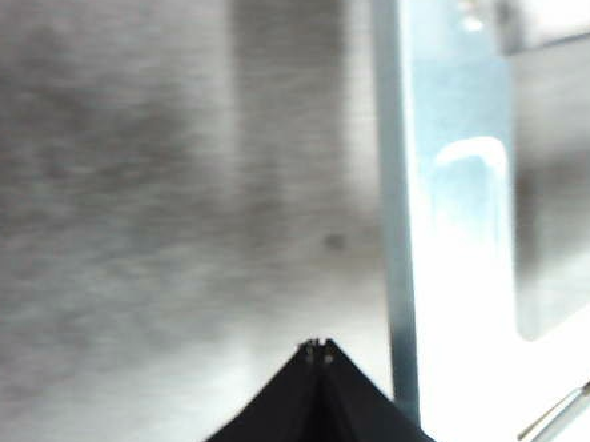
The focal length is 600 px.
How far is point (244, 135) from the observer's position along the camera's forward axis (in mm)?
137

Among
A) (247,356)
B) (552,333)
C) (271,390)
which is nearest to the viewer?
(271,390)

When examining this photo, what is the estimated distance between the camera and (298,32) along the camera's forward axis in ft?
0.47

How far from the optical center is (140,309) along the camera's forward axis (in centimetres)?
12.8

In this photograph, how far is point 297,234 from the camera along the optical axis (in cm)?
15.3

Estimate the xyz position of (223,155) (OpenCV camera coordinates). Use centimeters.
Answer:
(-1.6, -1.5, 13.5)

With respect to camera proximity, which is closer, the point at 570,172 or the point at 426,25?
the point at 426,25

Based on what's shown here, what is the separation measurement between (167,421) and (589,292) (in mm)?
139

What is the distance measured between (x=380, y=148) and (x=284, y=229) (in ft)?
0.13

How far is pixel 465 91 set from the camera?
0.432ft

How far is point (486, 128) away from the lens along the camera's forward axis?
0.14m

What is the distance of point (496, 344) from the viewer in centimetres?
14.7

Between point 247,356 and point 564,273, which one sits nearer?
point 247,356

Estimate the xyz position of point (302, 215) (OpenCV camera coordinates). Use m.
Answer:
(0.002, -0.002, 0.153)

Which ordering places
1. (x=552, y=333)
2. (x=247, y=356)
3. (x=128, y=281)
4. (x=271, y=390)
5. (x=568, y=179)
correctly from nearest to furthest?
(x=271, y=390), (x=128, y=281), (x=247, y=356), (x=552, y=333), (x=568, y=179)

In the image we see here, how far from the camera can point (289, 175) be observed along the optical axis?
0.15m

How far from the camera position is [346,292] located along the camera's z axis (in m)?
0.17

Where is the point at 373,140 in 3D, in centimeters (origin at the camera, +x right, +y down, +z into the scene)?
(2.2, -2.2, 16.6)

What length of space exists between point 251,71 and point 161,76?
0.02 m

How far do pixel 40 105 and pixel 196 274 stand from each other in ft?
0.15

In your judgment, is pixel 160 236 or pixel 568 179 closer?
pixel 160 236

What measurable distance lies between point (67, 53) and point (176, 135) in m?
0.03
